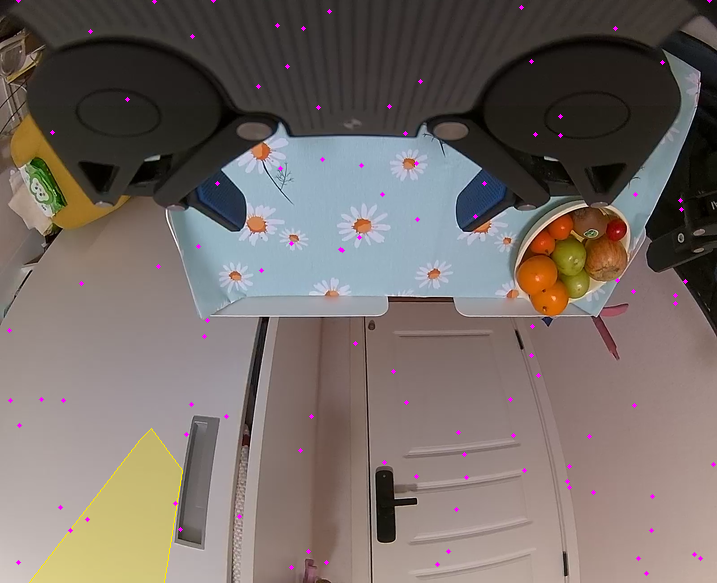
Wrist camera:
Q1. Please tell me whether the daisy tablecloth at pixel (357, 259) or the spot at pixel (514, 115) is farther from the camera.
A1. the daisy tablecloth at pixel (357, 259)

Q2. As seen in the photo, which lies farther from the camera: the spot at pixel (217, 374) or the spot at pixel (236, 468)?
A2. the spot at pixel (217, 374)

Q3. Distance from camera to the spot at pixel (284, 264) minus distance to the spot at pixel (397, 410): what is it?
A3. -0.829 metres

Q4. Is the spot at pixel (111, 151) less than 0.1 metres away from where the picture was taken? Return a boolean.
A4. true

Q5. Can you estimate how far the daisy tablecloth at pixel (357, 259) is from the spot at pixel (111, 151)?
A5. 0.400 metres

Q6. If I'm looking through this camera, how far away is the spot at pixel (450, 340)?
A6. 1.501 metres

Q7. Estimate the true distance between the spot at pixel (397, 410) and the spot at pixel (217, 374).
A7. 0.926 metres

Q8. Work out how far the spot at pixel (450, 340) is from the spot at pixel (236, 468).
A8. 1.256 metres

